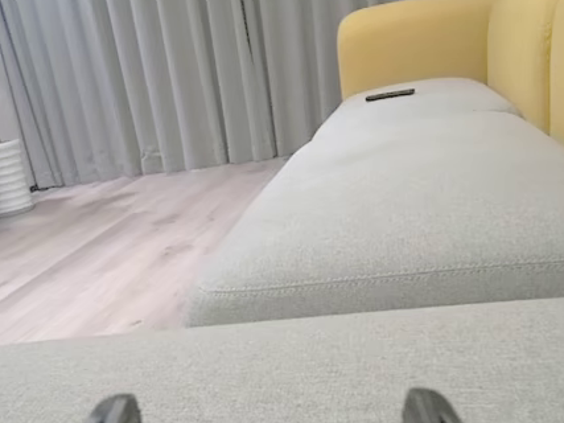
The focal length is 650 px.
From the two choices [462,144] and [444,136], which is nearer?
[462,144]

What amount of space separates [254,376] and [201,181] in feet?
10.781

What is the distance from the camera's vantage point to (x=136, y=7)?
13.298 ft

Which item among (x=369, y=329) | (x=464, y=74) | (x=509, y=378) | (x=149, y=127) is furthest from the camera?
(x=149, y=127)

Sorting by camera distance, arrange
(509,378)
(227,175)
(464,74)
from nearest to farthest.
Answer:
(509,378) < (464,74) < (227,175)

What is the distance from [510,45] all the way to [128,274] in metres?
1.373

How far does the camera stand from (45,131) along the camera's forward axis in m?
4.320

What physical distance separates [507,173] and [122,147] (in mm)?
3598

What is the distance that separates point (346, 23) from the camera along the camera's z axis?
10.118ft

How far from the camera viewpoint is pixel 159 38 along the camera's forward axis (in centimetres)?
407.5

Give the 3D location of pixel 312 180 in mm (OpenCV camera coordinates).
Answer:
(48, -47, 1090)

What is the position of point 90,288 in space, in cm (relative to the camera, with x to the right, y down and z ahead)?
(-59.9, 23.7, 201.6)

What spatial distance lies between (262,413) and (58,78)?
4218 millimetres

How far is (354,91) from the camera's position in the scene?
3.090m

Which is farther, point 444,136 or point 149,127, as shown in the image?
point 149,127

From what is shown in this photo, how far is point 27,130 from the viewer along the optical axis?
4.344 m

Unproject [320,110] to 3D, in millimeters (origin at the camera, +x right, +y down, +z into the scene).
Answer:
(219, -567, 4025)

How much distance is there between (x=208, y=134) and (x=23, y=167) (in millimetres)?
1102

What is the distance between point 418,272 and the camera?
689mm

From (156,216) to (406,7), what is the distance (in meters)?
1.375

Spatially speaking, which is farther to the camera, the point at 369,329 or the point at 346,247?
the point at 346,247

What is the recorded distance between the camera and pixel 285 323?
1.608 ft

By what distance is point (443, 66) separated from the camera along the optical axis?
115.75 inches
